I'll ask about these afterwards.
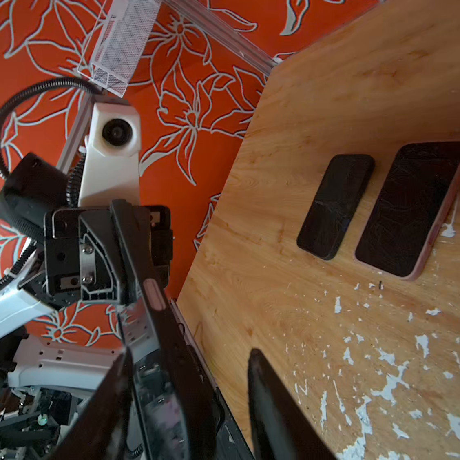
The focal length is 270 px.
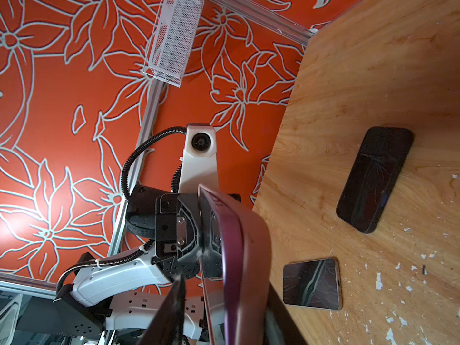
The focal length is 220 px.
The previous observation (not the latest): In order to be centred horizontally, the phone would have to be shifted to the left.
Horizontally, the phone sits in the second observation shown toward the right.
